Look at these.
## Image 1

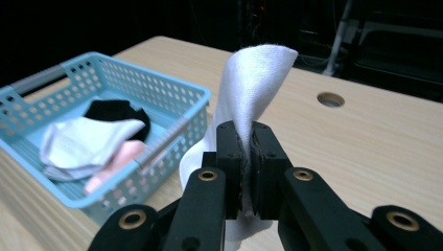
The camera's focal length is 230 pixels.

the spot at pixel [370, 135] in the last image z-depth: 35.6 cm.
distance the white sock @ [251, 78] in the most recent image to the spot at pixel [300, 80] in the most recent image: 41.6 cm.
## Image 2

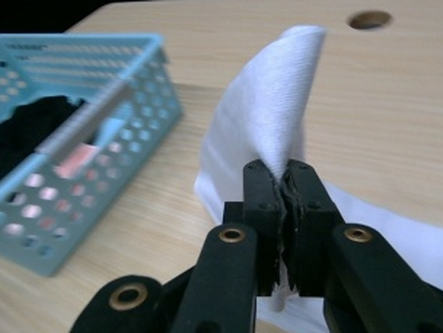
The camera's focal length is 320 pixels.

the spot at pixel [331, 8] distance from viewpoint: 40.3 cm.
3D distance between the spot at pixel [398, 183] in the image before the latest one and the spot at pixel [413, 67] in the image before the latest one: 84.2 cm.
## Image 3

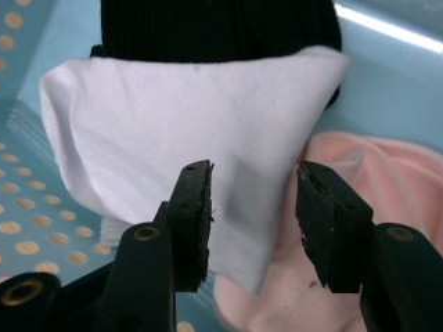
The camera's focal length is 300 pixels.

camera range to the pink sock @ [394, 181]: 11.9 cm.
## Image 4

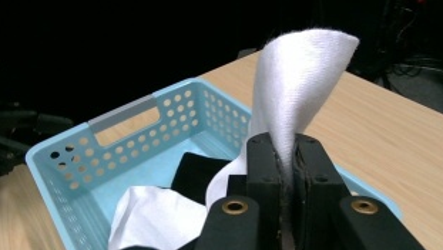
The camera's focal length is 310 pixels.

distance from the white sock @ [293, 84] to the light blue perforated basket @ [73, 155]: 31.3 cm.
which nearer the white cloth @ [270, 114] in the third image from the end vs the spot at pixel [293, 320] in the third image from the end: The white cloth @ [270, 114] in the third image from the end.
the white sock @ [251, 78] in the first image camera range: 10.2 cm.
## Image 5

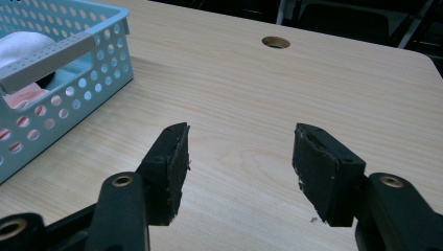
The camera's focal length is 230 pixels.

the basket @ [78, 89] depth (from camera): 21.5 cm.
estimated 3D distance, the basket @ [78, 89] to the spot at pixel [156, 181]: 19.1 cm.
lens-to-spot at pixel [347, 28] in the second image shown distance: 36.1 cm.
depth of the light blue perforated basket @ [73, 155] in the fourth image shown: 35.0 cm.
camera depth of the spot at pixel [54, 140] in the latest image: 21.0 cm.
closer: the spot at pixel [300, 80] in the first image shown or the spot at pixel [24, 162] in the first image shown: The spot at pixel [24, 162] in the first image shown.
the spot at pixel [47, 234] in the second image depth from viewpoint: 23.1 cm.
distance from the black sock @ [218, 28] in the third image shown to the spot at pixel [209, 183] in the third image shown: 8.1 cm.
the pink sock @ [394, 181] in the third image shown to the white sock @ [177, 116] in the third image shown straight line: 8.9 cm.
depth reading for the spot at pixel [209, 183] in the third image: 9.5 cm.
